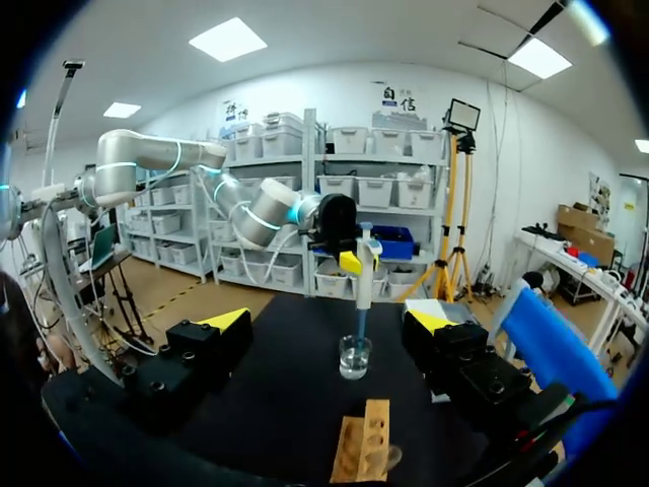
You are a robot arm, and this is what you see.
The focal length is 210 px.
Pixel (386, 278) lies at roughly 6.1 feet from the camera.
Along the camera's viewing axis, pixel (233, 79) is 6.9 feet out.
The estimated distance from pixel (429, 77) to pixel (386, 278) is 7.4 feet.
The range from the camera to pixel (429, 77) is 5.6 feet.
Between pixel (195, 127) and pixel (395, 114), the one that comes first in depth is pixel (395, 114).
